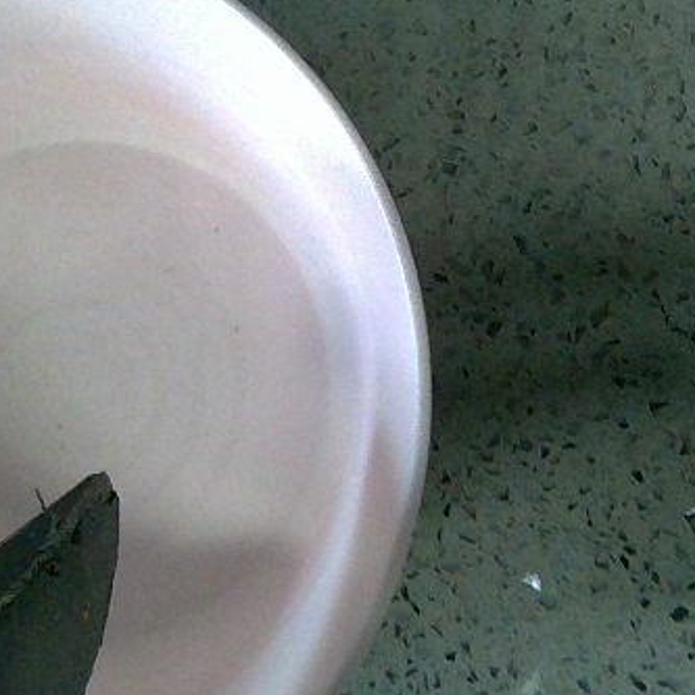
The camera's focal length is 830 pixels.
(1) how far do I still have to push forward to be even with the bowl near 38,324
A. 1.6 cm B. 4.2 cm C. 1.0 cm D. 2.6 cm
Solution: B
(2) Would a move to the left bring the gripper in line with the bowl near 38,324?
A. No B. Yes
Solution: B
